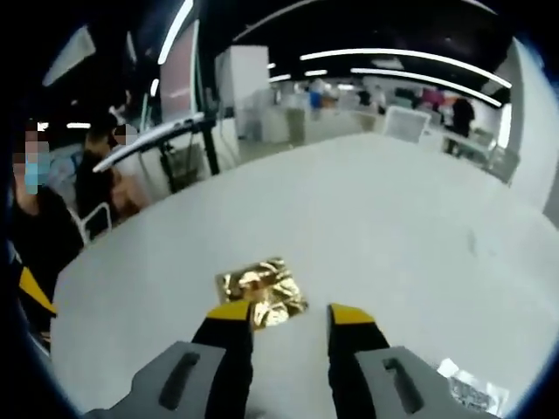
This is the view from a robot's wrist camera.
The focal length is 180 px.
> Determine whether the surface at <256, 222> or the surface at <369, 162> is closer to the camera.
surface at <256, 222>
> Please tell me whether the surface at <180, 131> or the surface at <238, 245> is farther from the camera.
surface at <180, 131>
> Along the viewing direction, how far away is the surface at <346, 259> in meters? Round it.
0.17
